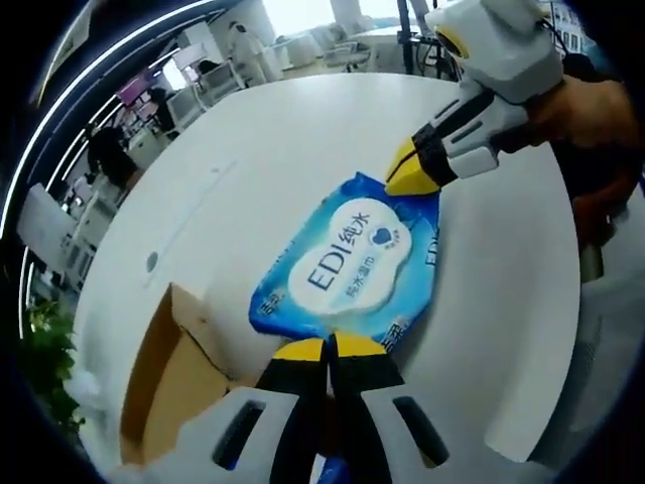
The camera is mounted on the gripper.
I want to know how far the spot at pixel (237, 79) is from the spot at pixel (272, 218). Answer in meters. Approximately 3.121m.
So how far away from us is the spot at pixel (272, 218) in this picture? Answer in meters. Roughly 0.252m from the viewpoint.
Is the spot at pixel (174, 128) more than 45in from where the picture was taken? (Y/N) Y.
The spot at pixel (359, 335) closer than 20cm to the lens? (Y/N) Y.
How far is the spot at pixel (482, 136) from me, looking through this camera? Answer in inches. Somewhere near 3.6in.
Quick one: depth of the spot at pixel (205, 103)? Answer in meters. I'd say 2.024m.
